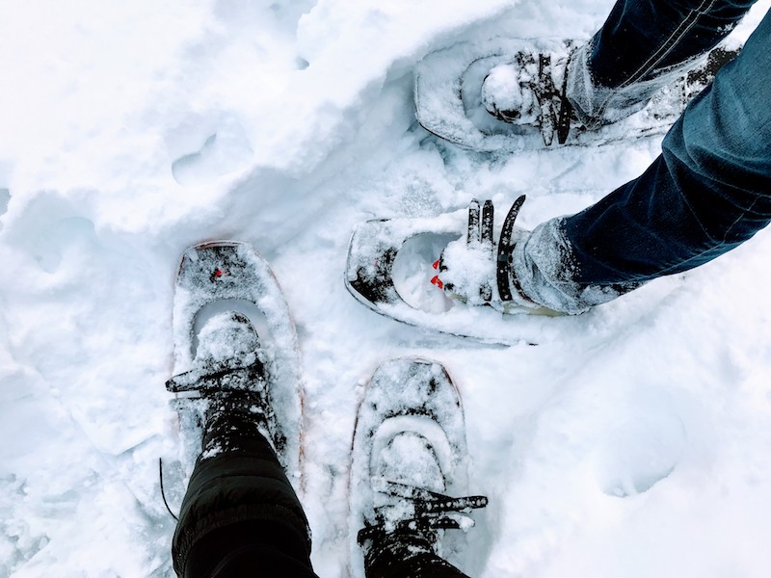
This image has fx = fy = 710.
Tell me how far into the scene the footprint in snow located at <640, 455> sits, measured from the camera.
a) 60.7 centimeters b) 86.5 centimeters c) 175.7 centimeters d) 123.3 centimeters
d) 123.3 centimeters
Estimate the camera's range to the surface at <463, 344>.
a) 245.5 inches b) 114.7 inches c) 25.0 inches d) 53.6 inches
d) 53.6 inches
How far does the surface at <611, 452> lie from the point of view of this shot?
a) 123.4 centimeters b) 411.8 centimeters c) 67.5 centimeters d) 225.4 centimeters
a) 123.4 centimeters
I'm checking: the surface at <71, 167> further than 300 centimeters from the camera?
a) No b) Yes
a) No
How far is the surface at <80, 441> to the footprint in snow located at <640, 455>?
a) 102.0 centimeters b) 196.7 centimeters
a) 102.0 centimeters
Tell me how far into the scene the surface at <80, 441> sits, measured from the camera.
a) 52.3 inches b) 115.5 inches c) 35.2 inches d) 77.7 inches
a) 52.3 inches
